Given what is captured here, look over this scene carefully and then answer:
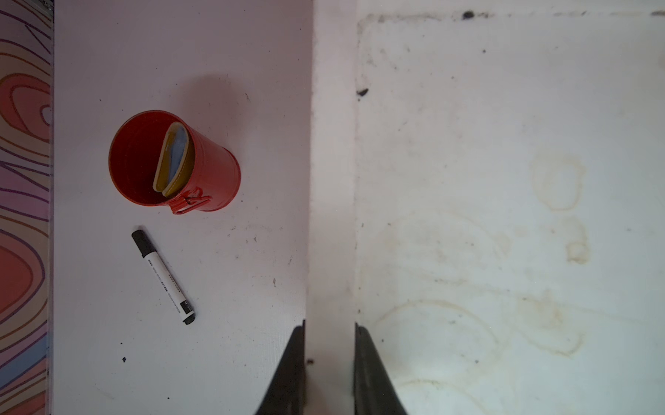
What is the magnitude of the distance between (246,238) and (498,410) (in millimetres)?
315

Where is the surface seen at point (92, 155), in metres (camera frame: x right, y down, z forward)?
(-0.374, -0.075, 0.373)

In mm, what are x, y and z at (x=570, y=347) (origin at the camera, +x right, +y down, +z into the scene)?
(97, 54, 106)

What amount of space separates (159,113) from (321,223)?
0.270 m

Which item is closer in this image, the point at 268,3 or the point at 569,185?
the point at 569,185

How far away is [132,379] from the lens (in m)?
0.350

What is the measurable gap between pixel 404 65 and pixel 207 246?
0.343 m

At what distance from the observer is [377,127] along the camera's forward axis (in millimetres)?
108

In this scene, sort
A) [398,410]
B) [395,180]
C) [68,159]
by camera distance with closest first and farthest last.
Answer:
[398,410], [395,180], [68,159]

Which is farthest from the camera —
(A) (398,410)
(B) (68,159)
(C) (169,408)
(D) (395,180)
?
(B) (68,159)

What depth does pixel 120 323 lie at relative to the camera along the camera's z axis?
1.165 feet

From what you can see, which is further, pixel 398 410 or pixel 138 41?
pixel 138 41

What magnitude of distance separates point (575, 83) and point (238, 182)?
0.343 metres

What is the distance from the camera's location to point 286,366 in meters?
0.075

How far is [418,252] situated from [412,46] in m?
0.085

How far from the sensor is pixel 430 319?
0.343 ft

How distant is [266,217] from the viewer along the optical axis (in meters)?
0.354

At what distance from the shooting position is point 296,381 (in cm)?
7.0

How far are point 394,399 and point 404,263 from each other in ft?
0.161

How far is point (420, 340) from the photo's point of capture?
0.341ft

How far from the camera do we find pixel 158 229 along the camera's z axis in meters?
0.360

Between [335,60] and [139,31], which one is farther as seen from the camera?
[139,31]

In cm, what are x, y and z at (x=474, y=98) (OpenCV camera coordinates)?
(6.2, -4.5, 10.9)
